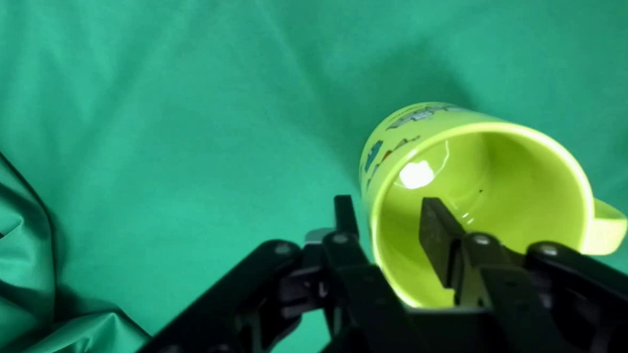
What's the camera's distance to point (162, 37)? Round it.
About 23 centimetres from the camera.
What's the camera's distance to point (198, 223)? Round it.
About 26 centimetres from the camera.
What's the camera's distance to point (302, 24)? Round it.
About 23 centimetres from the camera.
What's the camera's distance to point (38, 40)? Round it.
About 24 centimetres from the camera.
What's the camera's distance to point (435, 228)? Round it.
About 15 centimetres from the camera.
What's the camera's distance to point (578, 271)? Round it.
About 11 centimetres from the camera.
